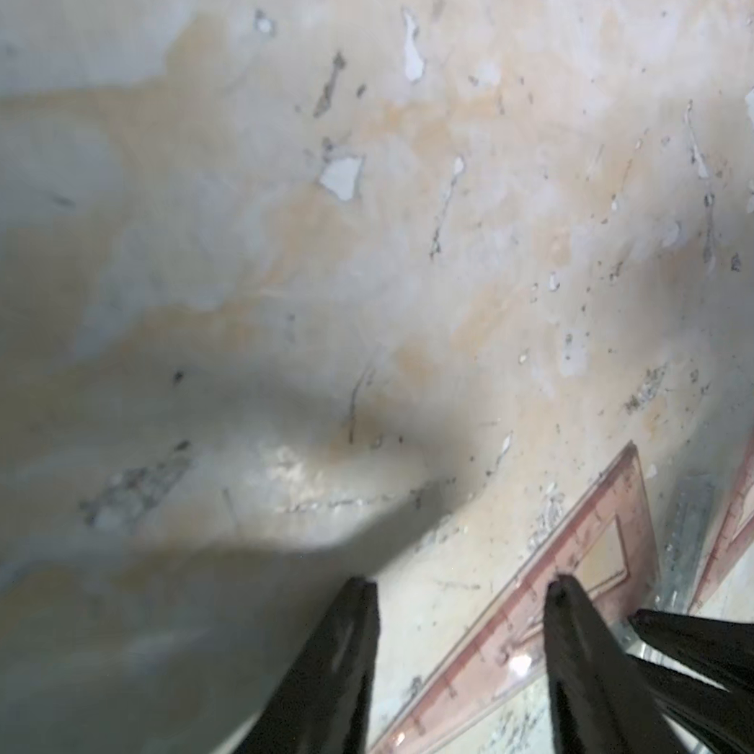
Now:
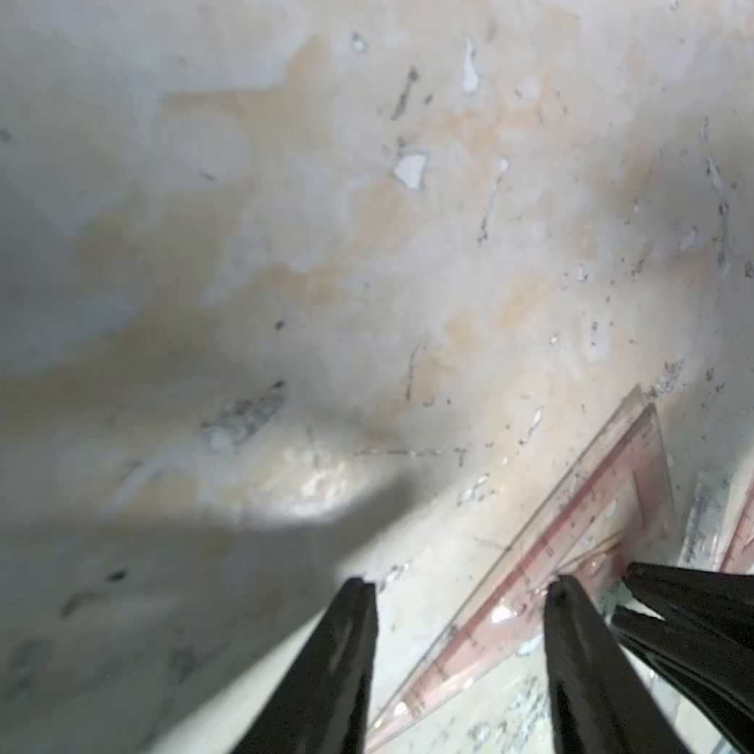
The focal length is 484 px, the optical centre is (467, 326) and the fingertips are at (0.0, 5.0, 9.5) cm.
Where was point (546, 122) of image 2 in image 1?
[508, 112]
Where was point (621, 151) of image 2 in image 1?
[596, 141]
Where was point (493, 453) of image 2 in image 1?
[456, 489]
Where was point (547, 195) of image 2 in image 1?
[511, 197]
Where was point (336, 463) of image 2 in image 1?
[264, 526]
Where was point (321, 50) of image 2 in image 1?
[213, 33]
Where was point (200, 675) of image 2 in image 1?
out of view
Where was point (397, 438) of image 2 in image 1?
[339, 488]
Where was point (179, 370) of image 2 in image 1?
[41, 445]
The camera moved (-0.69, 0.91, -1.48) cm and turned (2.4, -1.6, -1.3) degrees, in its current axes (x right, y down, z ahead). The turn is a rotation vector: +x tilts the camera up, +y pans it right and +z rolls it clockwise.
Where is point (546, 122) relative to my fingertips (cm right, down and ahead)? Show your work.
Same point in image 1: (508, 112)
Lens distortion: small
With the camera's turn undone = (508, 112) rotated by (-2.4, 1.6, 1.3) degrees = (525, 136)
Shift in x = 525 − 546 = -21 px
Pixels from centre = 525 − 467 = 58 px
Depth = (focal length × move right − pixels from centre × move ahead) / shift = (484 × (-0.69) − 58 × (-1.48)) / (-21) = (-333.96 − (-85.84)) / (-21) = -248.12 / (-21) = 11.8 cm
Right of the camera ≈ 1.9 cm
Down from the camera ≈ -4.7 cm
From the fingertips = (right, down, depth) − fingertips = (1.9, -4.7, 11.8) − (0.0, 5.0, 9.5) = (1.9, -9.7, 2.3) cm
Between the fingers? no
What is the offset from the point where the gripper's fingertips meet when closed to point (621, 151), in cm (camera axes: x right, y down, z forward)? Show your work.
Same point in image 1: (596, 141)
Lens distortion: small
With the camera's turn undone = (596, 141) rotated by (-2.4, 1.6, 1.3) degrees = (612, 166)
Shift in y = 166 − 151 = 15 px
Pixels from centre = 166 − 326 = -160 px
Depth = (focal length × move down − pixels from centre × move ahead) / shift = (484 × 0.91 − (-160) × (-1.48)) / 15 = (440.44 − 236.8) / 15 = 203.64 / 15 = 13.6 cm
Right of the camera ≈ 4.3 cm
Down from the camera ≈ -4.6 cm
From the fingertips = (right, down, depth) − fingertips = (4.3, -4.6, 13.6) − (0.0, 5.0, 9.5) = (4.3, -9.6, 4.1) cm
Between the fingers? no
